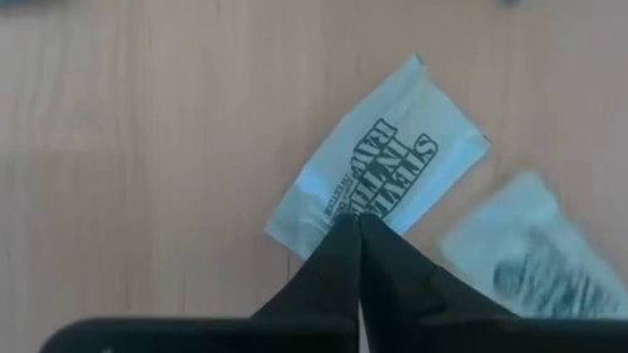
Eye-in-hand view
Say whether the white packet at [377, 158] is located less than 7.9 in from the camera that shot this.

Yes

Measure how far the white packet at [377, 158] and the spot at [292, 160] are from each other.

Best guess: 0.8 in.

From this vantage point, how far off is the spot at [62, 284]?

I'd estimate 3.6 in.

